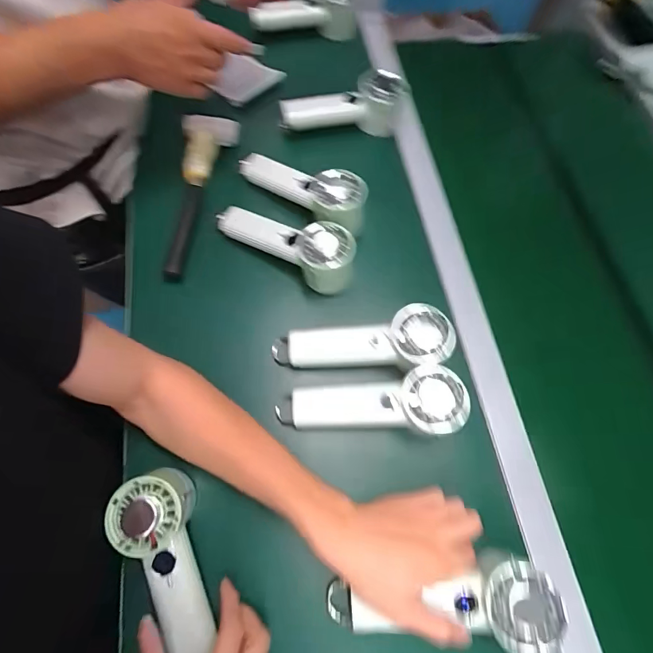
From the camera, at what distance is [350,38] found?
25.93 inches

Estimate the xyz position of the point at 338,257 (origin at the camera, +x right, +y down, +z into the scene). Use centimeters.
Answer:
(1.3, -7.8, 43.1)

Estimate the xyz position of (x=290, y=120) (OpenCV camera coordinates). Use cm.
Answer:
(-5.2, -30.1, 54.9)

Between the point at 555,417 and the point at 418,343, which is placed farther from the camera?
the point at 555,417

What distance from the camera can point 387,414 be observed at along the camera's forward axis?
402 millimetres

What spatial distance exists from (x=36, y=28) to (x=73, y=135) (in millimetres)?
129

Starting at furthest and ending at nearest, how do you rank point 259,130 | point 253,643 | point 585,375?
point 585,375
point 259,130
point 253,643

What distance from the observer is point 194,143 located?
51.0cm

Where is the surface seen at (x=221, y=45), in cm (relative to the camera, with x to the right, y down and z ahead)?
(-11.0, -29.6, 39.3)

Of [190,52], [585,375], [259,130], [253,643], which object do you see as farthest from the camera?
[585,375]

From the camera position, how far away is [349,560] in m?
0.33

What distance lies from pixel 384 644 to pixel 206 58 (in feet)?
2.76

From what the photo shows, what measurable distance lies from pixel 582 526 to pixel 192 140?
838mm

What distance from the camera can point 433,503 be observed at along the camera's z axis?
0.37m

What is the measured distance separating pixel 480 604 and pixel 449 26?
126.2 cm

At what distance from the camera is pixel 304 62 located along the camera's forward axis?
633 millimetres

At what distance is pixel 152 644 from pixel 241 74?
2.377 ft

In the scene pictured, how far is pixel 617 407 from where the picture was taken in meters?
0.63

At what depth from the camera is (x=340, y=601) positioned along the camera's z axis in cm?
36.3

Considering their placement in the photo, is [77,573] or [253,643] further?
[77,573]

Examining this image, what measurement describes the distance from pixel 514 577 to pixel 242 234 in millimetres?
447

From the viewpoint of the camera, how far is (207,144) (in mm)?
505

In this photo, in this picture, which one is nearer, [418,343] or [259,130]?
[418,343]
